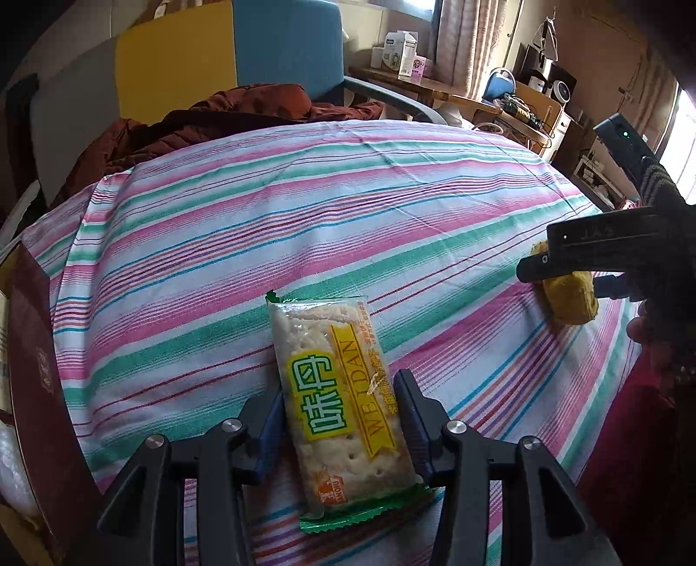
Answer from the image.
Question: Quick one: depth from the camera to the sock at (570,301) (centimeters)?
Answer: about 14.1 cm

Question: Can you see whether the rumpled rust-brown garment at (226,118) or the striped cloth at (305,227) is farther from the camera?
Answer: the rumpled rust-brown garment

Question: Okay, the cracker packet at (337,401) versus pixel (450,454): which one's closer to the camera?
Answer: pixel (450,454)

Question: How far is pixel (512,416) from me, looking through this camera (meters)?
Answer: about 0.121 m

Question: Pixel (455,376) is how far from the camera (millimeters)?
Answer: about 134 mm

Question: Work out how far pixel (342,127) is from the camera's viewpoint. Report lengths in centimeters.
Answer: about 32.8 cm

